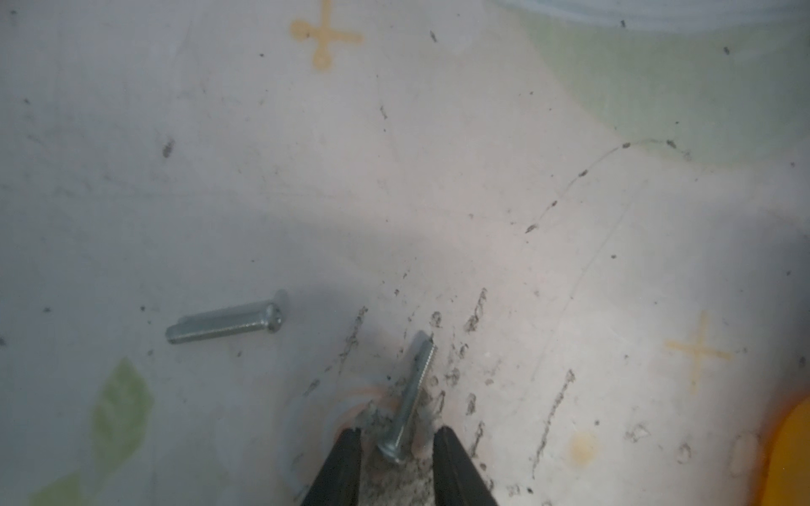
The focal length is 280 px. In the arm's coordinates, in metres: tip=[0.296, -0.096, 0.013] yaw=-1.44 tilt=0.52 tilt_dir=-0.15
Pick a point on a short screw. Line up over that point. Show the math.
Short screw: at (389, 445)
Spot straight below the gripper: (394, 425)
Gap right in the image ~ -0.002 m
Gap up in the image ~ -0.007 m
Image right, in the arm's axes = (cos(yaw), sin(yaw)) = (cos(-1.44), sin(-1.44)) = (0.130, -0.991)
Image up, in the arm's axes = (-sin(yaw), cos(yaw)) = (0.991, 0.130)
Move = gap right * image right + gap up * image up = -0.002 * (0.130, -0.991) + (-0.007) * (0.991, 0.130) = (-0.007, 0.001) m
Goal = tip + move = (0.296, -0.096) + (-0.007, 0.001) = (0.289, -0.095) m
Distance to move = sqrt((-0.007)**2 + 0.001**2) = 0.007 m
Lined up already (within 0.02 m)? 0.007 < 0.02, so yes
